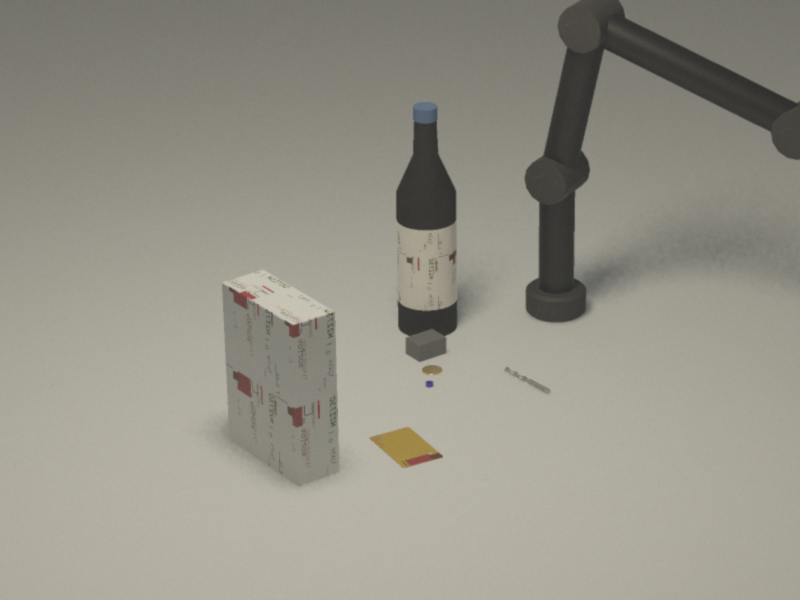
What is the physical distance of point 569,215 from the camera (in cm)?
335.1

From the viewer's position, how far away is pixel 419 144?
3.271 m

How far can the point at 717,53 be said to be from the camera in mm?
4290

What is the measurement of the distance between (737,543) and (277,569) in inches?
19.78

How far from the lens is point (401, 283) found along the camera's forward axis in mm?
3345

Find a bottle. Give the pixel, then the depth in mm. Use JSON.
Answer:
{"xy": [426, 234], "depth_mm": 3296}

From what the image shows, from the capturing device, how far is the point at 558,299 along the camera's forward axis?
3379 mm

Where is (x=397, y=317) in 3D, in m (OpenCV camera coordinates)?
(-0.003, 0.023, 3.416)

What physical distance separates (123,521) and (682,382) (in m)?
0.729

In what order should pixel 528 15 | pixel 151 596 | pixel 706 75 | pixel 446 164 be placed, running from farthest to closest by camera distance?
pixel 528 15, pixel 446 164, pixel 706 75, pixel 151 596

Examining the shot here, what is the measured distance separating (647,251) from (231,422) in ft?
2.463

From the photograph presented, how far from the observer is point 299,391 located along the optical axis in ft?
9.739

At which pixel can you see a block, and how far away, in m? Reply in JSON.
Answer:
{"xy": [425, 345], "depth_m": 3.294}

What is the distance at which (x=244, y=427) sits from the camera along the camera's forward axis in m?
3.084

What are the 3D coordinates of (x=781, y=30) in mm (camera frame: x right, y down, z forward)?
(632, -447, 4385)

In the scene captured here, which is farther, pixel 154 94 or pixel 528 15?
pixel 528 15

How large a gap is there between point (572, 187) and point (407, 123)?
2.448 ft

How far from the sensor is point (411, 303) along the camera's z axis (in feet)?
10.969

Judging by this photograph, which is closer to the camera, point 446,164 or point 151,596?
point 151,596
